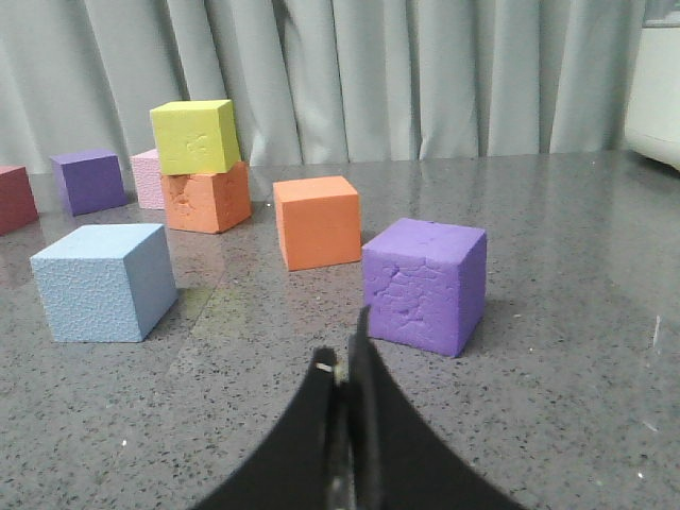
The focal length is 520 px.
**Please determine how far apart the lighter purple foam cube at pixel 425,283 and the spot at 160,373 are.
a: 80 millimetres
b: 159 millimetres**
b: 159 millimetres

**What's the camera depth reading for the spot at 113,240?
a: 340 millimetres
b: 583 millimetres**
a: 340 millimetres

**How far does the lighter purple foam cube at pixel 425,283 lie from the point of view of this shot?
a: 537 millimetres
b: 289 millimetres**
b: 289 millimetres

